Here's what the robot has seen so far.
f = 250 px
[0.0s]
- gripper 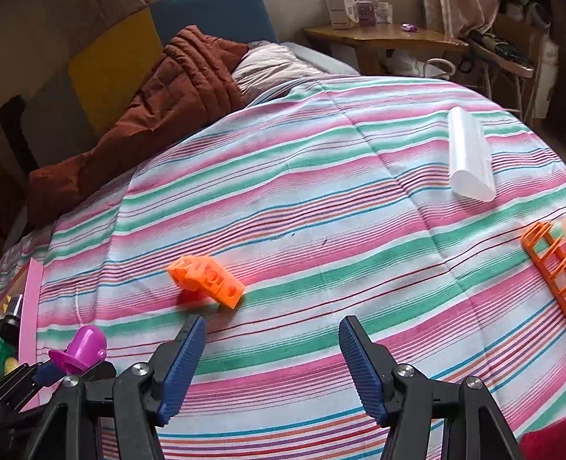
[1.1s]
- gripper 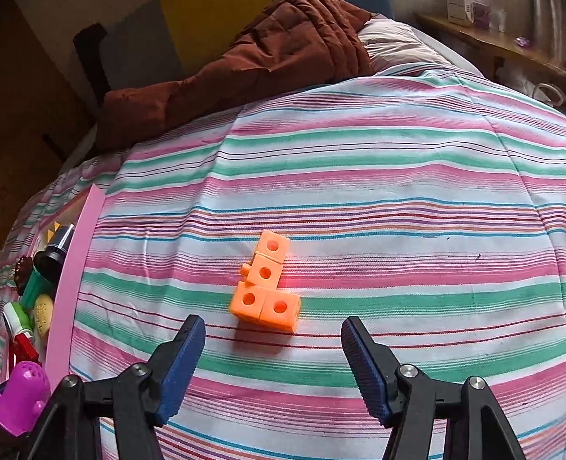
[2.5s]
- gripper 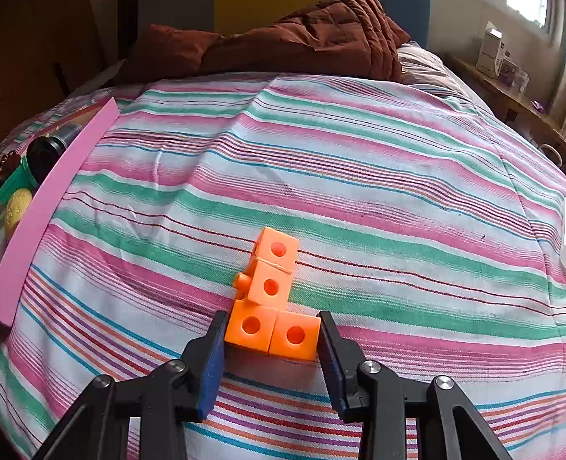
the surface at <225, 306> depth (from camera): 12.4 centimetres
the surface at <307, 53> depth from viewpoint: 30.9 centimetres
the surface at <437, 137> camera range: 24.2 centimetres
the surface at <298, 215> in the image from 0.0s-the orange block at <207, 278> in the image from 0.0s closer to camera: the orange block at <207, 278> in the image from 0.0s
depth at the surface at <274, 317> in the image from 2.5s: 10.3 centimetres
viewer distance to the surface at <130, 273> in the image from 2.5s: 13.2 centimetres
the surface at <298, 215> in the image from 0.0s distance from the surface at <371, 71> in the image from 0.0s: 72.4 centimetres
